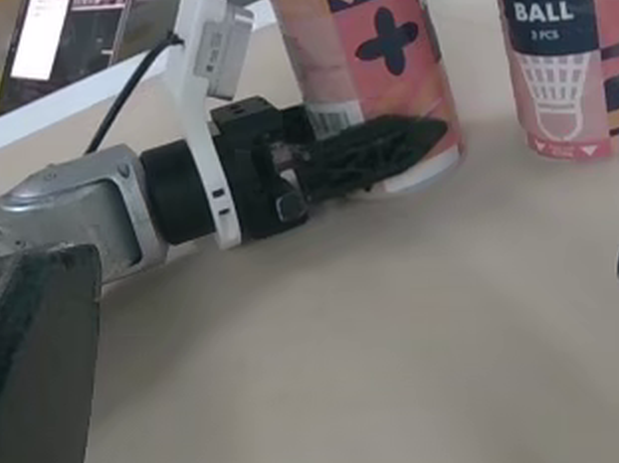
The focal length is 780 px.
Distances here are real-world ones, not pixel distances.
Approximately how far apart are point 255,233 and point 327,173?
4.4 cm

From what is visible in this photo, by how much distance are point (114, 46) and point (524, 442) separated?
0.739 meters

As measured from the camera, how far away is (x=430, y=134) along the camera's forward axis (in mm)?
360

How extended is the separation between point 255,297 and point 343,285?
0.040 meters

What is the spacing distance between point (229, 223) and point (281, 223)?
0.026m

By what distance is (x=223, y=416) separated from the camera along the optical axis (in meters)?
0.279

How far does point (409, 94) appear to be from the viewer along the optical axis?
352 mm

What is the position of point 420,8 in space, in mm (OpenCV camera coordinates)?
(50, -100, 348)

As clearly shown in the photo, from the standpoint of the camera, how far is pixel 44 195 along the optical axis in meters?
0.339

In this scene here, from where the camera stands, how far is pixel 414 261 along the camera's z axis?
0.320m

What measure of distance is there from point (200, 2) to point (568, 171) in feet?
0.570

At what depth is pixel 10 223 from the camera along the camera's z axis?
12.93 inches

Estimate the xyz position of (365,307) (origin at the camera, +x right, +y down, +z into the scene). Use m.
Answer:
(0.021, 0.029, 0.306)

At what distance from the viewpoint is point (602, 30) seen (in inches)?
12.20

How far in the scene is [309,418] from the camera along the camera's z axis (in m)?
0.264

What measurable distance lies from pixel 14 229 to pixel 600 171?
0.816 feet

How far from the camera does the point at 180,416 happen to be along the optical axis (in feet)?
0.941

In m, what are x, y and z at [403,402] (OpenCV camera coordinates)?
(0.030, 0.055, 0.256)
